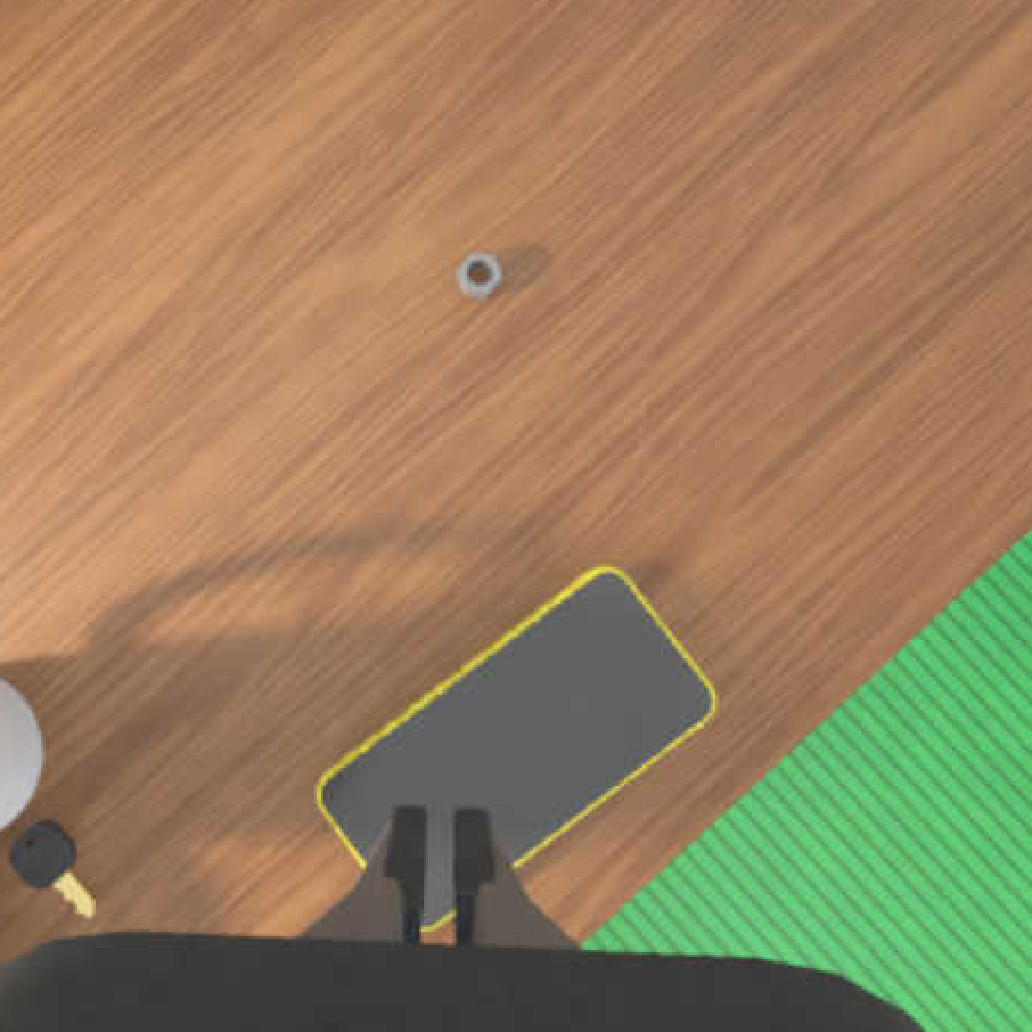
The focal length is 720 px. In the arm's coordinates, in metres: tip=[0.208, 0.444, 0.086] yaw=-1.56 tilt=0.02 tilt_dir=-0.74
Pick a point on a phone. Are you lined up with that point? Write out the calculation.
Phone: at (527, 732)
Spot straight below the gripper: (438, 670)
Offset right in the picture ≈ 0.037 m
Offset up in the picture ≈ -0.022 m
Picture right, in the arm's axes = (cos(yaw), sin(yaw)) = (cos(-1.56), sin(-1.56)) = (0.011, -1.000)
Picture up, in the arm's axes = (-sin(yaw), cos(yaw)) = (1.000, 0.011)
Move = offset right * picture right + offset up * picture up = 0.037 * (0.011, -1.000) + (-0.022) * (1.000, 0.011) = (-0.022, -0.037) m
New position = tip + move = (0.208, 0.444) + (-0.022, -0.037) = (0.186, 0.407) m
Distance to move = sqrt((-0.022)^2 + (-0.037)^2) = 0.043 m
Lined up (within 0.02 m)? 0.043 >= 0.02, so no
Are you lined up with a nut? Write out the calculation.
Nut: at (474, 263)
Spot straight below the gripper: (438, 670)
Offset right in the picture ≈ 0.013 m
Offset up in the picture ≈ 0.173 m
Picture right, in the arm's axes = (cos(yaw), sin(yaw)) = (cos(-1.56), sin(-1.56)) = (0.011, -1.000)
Picture up, in the arm's axes = (-sin(yaw), cos(yaw)) = (1.000, 0.011)
Move = offset right * picture right + offset up * picture up = 0.013 * (0.011, -1.000) + 0.173 * (1.000, 0.011) = (0.173, -0.011) m
New position = tip + move = (0.208, 0.444) + (0.173, -0.011) = (0.381, 0.433) m
Distance to move = sqrt(0.173^2 + (-0.011)^2) = 0.173 m
Lined up (within 0.02 m)? 0.173 >= 0.02, so no
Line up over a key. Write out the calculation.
Key: at (51, 864)
Spot straight below the gripper: (438, 670)
Offset right in the picture ≈ -0.160 m
Offset up in the picture ≈ -0.083 m
Picture right, in the arm's axes = (cos(yaw), sin(yaw)) = (cos(-1.56), sin(-1.56)) = (0.011, -1.000)
Picture up, in the arm's axes = (-sin(yaw), cos(yaw)) = (1.000, 0.011)
Move = offset right * picture right + offset up * picture up = -0.160 * (0.011, -1.000) + (-0.083) * (1.000, 0.011) = (-0.085, 0.159) m
New position = tip + move = (0.208, 0.444) + (-0.085, 0.159) = (0.123, 0.603) m
Distance to move = sqrt((-0.085)^2 + 0.159^2) = 0.180 m
Already lined up (within 0.02 m)? 0.180 >= 0.02, so no
